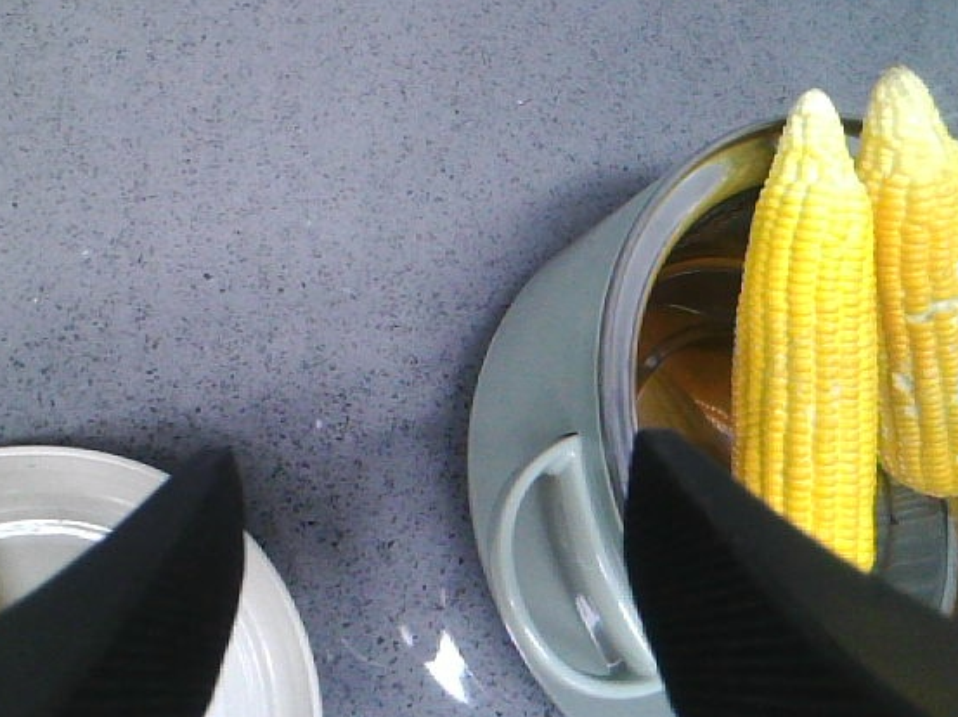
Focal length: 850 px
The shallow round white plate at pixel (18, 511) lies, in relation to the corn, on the left side of it in the image.
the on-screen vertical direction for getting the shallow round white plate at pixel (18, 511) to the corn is up
